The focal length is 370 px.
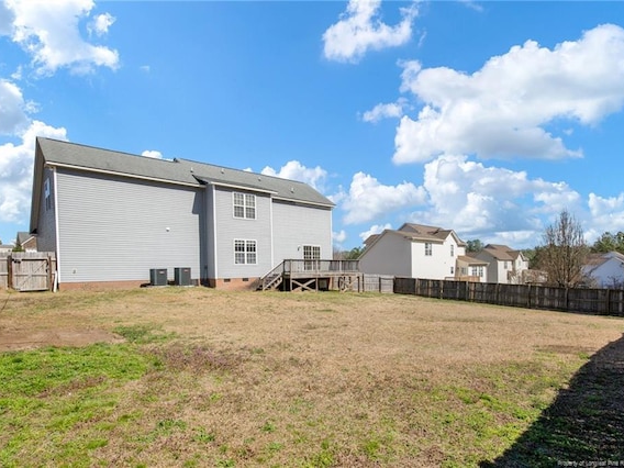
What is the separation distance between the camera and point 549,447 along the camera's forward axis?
3910 mm

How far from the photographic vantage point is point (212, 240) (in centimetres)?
2048

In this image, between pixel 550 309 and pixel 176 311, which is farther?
pixel 550 309

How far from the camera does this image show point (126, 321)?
1076cm

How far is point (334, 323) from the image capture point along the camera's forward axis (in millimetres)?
12145

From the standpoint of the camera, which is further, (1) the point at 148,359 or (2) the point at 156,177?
(2) the point at 156,177

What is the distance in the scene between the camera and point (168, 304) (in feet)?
46.0

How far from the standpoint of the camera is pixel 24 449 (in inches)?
155

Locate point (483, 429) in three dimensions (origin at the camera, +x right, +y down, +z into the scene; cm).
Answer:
(209, 237, 439)

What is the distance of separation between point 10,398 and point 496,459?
20.5ft

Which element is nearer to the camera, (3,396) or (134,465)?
(134,465)

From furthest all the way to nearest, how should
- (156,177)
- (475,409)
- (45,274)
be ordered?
(156,177) > (45,274) > (475,409)

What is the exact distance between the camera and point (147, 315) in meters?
11.8

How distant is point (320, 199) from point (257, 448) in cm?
2348

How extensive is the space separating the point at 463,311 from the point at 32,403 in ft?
53.3

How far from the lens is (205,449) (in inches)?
157

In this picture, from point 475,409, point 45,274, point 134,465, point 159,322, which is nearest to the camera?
point 134,465

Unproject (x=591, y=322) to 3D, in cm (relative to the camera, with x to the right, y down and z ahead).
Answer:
(1154, 365, 1477)

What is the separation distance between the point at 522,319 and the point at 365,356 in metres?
10.3

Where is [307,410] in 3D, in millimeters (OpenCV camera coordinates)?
(-63, 2411, 5024)

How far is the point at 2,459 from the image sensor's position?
12.4ft

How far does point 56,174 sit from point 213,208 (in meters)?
7.12

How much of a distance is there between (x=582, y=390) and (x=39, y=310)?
14.2 m
